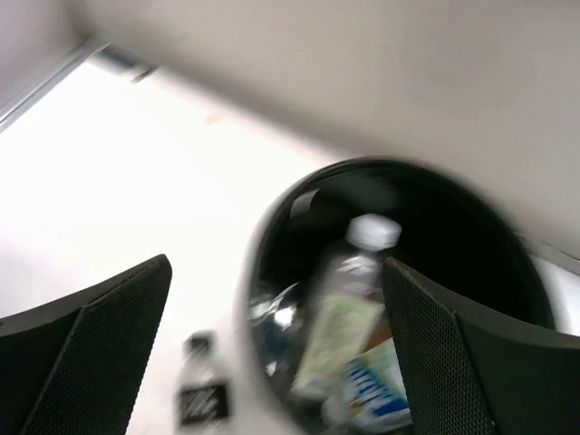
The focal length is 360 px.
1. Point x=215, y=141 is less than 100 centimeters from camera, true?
yes
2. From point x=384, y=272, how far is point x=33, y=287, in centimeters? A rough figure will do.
51 centimeters
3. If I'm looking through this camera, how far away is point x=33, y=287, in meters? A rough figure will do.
0.47 meters
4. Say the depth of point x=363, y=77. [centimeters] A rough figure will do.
53 centimeters
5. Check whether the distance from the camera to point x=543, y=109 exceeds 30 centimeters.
yes
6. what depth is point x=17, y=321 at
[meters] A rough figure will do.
0.08 meters
